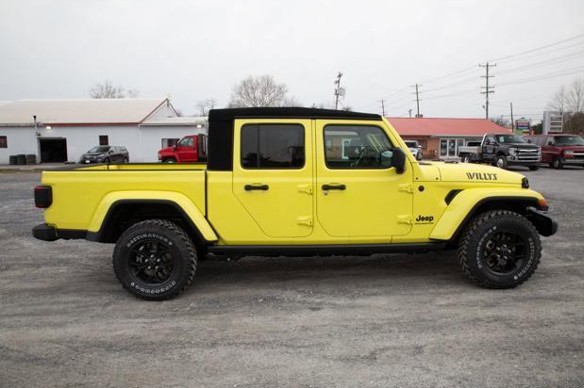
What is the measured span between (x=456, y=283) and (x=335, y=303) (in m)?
1.51

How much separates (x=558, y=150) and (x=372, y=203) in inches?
942

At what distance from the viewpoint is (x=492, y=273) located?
461cm

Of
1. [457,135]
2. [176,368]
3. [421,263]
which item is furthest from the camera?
[457,135]

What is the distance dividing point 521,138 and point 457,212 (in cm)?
2256

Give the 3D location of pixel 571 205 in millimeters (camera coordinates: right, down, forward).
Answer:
(6673, 282, 10173)

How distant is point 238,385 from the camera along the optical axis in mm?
2953

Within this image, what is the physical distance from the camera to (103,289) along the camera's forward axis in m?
4.90

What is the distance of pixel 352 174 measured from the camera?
4.57 meters

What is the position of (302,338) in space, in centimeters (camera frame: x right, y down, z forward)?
(9, 122, 361)

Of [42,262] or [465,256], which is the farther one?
[42,262]

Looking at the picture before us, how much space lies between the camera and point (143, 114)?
38044 millimetres

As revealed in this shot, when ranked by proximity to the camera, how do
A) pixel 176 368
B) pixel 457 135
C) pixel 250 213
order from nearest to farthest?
1. pixel 176 368
2. pixel 250 213
3. pixel 457 135

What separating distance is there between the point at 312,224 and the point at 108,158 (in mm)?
3170

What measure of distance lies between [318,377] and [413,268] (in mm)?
2821

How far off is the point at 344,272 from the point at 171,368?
8.71 ft

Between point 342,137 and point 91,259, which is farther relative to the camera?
point 91,259

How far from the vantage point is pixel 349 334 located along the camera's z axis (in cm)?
366

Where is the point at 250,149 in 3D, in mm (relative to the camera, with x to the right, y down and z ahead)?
(-443, -480, 4577)

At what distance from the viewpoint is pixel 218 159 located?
4.56m

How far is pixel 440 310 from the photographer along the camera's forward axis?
414 centimetres

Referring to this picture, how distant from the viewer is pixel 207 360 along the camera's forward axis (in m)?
3.30

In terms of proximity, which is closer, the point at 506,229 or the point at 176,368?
the point at 176,368
